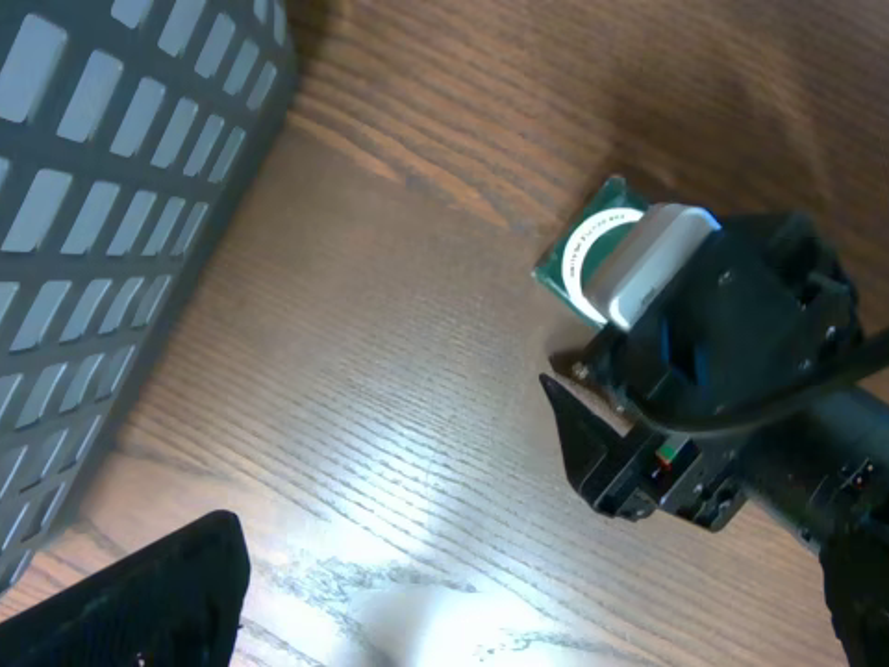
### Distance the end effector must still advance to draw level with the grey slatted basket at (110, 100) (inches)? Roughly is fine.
5 inches.

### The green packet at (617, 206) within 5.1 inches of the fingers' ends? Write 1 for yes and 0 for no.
0

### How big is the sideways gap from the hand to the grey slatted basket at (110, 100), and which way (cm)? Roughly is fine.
Left: 12 centimeters.

